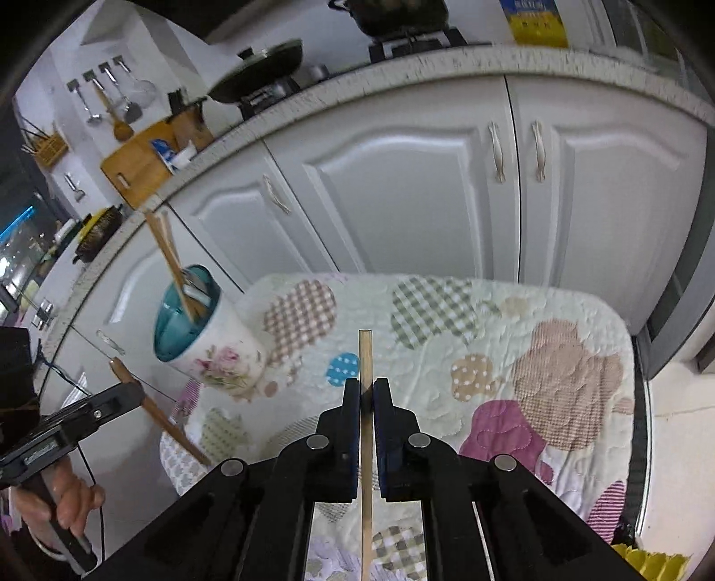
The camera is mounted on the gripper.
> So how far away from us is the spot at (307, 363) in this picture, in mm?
327 mm.
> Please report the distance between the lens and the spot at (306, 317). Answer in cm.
37.6 cm.
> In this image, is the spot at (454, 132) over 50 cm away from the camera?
Nope.
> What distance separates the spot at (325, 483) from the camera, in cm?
6.7 cm.
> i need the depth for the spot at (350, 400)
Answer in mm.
105 mm.
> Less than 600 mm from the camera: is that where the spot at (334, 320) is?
Yep.
